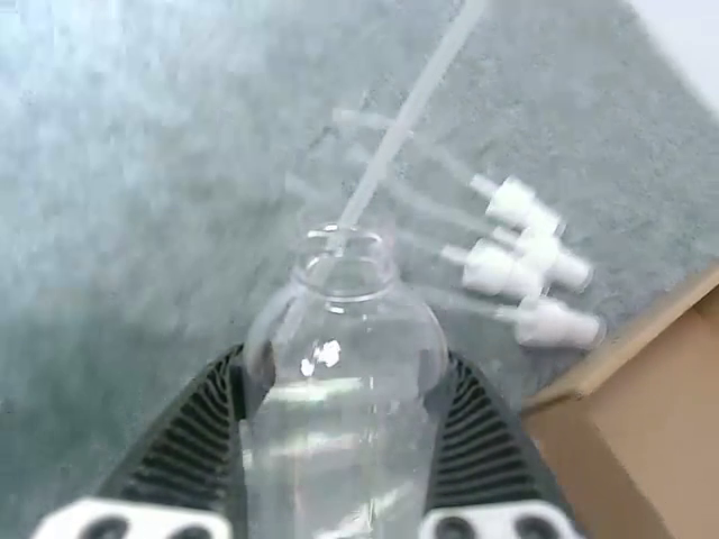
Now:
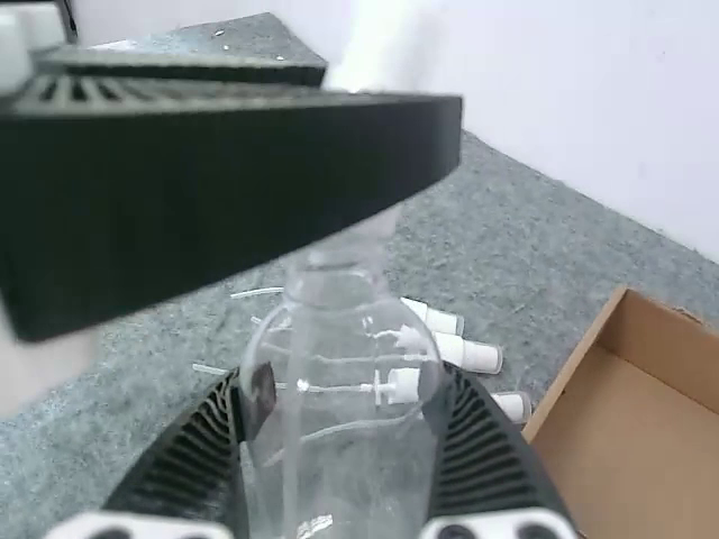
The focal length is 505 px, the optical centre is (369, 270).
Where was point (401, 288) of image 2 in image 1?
[508, 167]
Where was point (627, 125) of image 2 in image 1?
out of view
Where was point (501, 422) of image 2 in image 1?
on the gripper
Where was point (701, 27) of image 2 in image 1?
out of view
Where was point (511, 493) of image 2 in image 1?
on the gripper
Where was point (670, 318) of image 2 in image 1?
out of view
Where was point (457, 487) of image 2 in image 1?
on the gripper
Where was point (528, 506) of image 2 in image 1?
on the gripper
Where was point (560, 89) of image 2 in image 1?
out of view
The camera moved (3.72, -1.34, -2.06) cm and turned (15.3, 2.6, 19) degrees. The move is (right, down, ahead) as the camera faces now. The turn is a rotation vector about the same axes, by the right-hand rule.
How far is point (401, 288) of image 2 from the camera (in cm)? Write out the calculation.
Match in image 1: (508, 167)
Lens distortion: small
Corrected for the turn = (508, 167) rotated by (-15.3, -2.6, -19) degrees = (463, 267)
Shift in x = 463 - 401 = 62 px
Pixels from centre = 463 - 369 = 94 px
Depth = (focal length * move right - pixels from centre * move ahead) / shift = (505 * 3.72 - 94 * (-2.06)) / 62 = (1878.6 - (-193.64)) / 62 = 2072.24 / 62 = 33.4 cm
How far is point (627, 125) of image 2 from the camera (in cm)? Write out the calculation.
Match in image 1: out of view, so can't triangulate
Depth by eye ~ 42.3 cm
